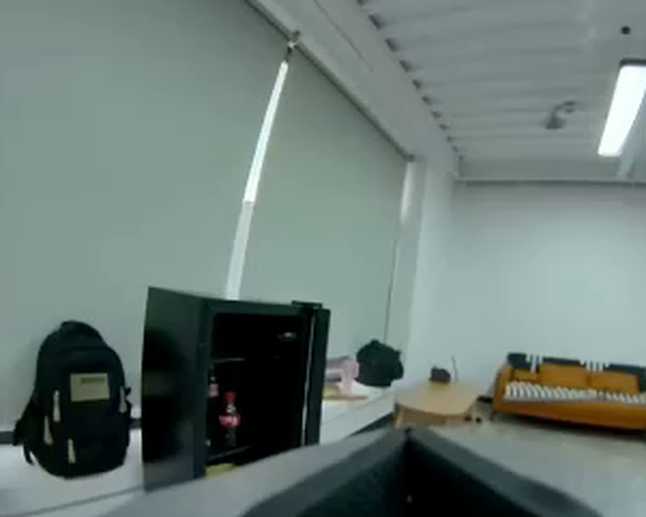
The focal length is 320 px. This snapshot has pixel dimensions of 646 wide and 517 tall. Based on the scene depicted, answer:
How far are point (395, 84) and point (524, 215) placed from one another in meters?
2.181

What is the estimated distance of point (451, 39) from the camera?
1862 millimetres

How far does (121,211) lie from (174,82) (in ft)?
1.953

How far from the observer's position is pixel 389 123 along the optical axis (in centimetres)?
261.9

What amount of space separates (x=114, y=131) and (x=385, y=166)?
2.145 metres

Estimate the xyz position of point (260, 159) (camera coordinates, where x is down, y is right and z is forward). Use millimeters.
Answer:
(-528, -343, 1738)

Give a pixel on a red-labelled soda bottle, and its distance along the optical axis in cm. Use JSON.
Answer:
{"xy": [226, 412], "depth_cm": 92.8}

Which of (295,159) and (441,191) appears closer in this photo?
(295,159)

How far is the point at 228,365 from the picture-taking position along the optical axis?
1.144m

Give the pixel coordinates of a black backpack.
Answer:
[76,400]

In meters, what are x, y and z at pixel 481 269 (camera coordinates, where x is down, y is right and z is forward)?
(0.120, 1.843, 3.463)

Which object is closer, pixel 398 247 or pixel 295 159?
pixel 295 159

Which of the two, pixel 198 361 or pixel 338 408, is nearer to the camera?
pixel 198 361

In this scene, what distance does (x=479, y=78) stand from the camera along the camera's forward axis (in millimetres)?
2146

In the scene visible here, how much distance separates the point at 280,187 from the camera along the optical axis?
1.856 metres

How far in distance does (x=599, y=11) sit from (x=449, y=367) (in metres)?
3.647

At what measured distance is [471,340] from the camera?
3.408 meters

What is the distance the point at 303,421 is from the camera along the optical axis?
94.5 cm

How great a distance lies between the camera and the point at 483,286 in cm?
341.5
